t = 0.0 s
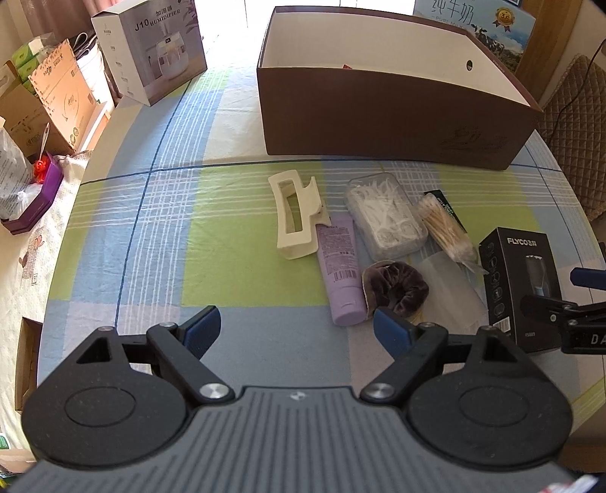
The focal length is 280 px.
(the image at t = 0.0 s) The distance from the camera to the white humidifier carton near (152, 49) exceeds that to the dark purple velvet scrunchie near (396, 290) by 10.1 cm.
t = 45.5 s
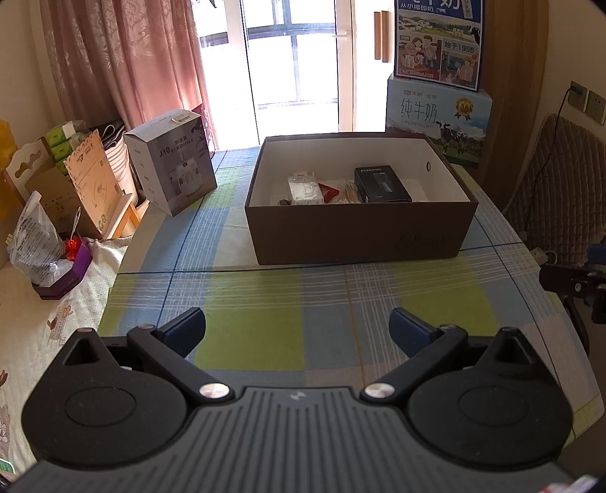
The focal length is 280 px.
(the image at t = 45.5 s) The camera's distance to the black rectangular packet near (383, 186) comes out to 51.4 cm.
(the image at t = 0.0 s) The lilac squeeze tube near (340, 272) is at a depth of 23.0 cm.
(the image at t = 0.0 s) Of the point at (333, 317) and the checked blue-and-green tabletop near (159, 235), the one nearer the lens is the point at (333, 317).
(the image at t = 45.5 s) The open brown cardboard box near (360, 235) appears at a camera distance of 40.2 cm.
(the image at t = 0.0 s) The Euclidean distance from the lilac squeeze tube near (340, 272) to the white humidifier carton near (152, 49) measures 41.6 cm.
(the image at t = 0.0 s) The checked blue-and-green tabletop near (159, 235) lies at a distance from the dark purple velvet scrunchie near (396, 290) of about 23.9 cm.
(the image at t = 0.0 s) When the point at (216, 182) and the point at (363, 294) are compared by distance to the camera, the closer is the point at (363, 294).
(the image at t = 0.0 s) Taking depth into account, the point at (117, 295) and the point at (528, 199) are 52.8 cm apart.
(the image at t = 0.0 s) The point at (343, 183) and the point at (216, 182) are 14.5 cm apart.
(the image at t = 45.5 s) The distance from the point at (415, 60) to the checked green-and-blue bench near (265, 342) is 69.3 cm.
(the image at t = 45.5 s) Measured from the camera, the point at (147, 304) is 40.8 cm away.
